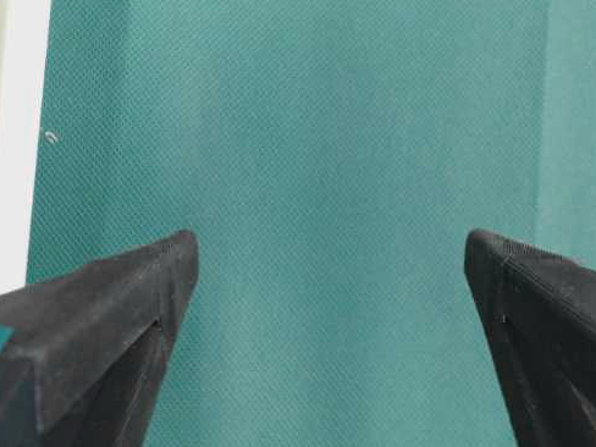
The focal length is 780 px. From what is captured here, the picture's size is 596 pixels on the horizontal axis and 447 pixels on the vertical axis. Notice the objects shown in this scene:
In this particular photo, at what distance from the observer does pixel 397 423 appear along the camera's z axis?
9.22 inches

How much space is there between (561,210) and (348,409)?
9.0 cm

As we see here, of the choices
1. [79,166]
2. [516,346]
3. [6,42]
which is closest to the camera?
[516,346]

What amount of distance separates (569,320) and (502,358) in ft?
0.114

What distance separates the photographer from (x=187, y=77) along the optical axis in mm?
237

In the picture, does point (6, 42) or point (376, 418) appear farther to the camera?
point (376, 418)

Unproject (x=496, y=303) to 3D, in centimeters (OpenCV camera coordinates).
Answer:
(3.6, 1.5, 14.3)

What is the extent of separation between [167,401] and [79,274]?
108 mm

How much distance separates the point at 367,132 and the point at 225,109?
0.044 m

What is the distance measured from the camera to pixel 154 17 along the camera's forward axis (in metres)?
0.238

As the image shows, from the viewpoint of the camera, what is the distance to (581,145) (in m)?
0.243

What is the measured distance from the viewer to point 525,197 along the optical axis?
241mm

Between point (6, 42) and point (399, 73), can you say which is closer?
point (6, 42)

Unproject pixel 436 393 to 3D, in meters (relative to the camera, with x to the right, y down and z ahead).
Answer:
(0.042, 0.052, 0.235)

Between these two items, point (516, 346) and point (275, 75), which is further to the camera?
point (275, 75)

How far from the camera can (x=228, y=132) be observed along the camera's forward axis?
0.778 ft

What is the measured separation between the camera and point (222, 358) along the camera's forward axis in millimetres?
232

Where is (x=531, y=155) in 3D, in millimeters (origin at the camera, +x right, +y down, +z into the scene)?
(73, -21, 242)

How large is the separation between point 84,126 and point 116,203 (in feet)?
0.083

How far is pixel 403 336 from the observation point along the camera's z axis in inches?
9.29

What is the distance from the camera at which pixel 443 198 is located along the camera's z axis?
0.240 m

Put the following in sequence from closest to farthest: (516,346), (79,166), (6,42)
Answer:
(516,346)
(6,42)
(79,166)

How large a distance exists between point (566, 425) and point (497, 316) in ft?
0.080
